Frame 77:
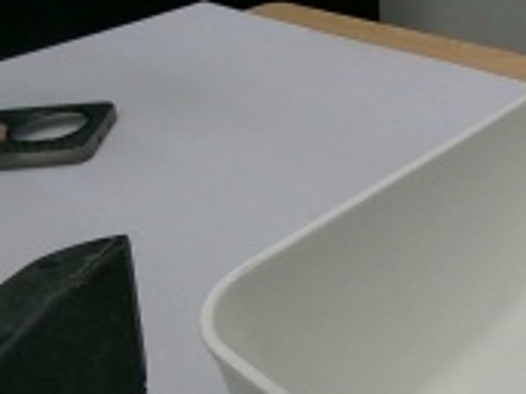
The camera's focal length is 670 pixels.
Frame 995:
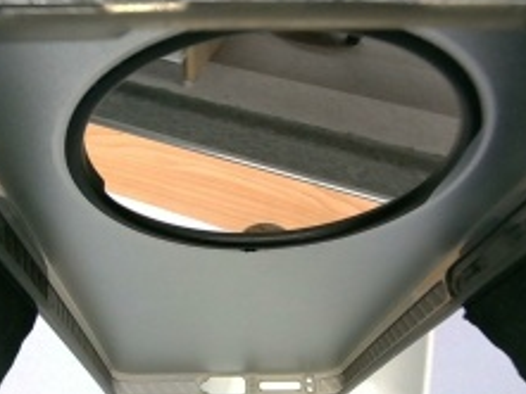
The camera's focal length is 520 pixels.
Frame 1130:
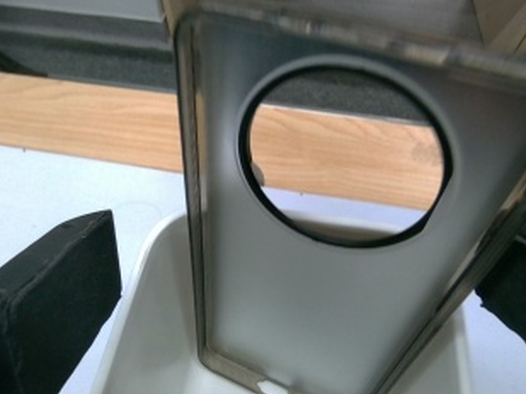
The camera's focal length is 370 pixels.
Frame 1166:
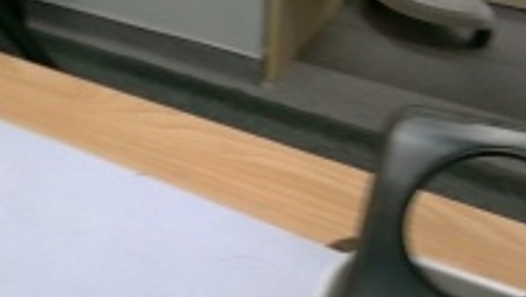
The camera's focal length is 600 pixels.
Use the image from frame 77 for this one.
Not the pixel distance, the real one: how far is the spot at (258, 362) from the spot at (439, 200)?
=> Roughly 77 millimeters.
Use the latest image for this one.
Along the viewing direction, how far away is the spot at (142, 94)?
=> I'd say 1543 millimeters.
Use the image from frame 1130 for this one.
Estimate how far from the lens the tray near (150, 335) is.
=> The camera is 123 millimeters from the tray near (150, 335).
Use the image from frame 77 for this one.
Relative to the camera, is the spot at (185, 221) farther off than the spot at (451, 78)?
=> nope
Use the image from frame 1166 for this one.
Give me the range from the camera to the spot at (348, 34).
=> Somewhere near 1829 millimeters.
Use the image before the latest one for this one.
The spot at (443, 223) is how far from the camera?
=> Estimated at 68 millimeters.
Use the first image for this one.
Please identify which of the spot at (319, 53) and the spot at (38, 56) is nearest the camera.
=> The spot at (319, 53) is nearer the lens.
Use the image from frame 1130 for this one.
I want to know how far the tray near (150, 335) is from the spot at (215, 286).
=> ~27 millimeters
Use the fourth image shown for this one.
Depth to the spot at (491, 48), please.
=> Somewhere near 1773 millimeters.
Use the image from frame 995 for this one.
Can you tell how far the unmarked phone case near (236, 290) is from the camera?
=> 91 millimeters.
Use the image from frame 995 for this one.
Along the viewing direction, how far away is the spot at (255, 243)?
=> I'd say 77 millimeters.
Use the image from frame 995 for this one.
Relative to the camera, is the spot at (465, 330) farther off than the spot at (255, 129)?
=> nope
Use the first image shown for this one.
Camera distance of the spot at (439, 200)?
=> That's 206 millimeters.
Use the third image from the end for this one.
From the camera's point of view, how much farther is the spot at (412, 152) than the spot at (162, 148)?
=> The spot at (412, 152) is 990 millimeters farther back.
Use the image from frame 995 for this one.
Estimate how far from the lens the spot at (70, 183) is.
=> 61 millimeters, roughly.
